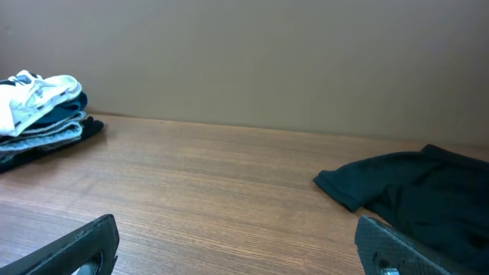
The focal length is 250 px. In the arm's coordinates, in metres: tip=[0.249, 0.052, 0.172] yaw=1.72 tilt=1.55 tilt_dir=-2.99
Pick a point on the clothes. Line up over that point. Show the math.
Clothes: at (416, 194)
Where the gripper would land: below the image
Offset right in the image ≈ 0.259 m
Offset up in the image ≈ 0.230 m
Image right, in the arm's axes = (cos(yaw), sin(yaw)) = (cos(1.72), sin(1.72)) = (-0.149, 0.989)
Image up, in the arm's axes = (-sin(yaw), cos(yaw)) = (-0.989, -0.149)
Move = offset right × image right + offset up × image up = 0.259 × (-0.149, 0.989) + 0.230 × (-0.989, -0.149) = (-0.266, 0.222) m
Goal = tip + move = (0.249, 0.052) + (-0.266, 0.222) = (-0.017, 0.274) m
Length of the move = √((-0.266)² + 0.222²) = 0.346 m
Lined up before the move (within 0.02 m)? 0.346 ≥ 0.02, so no
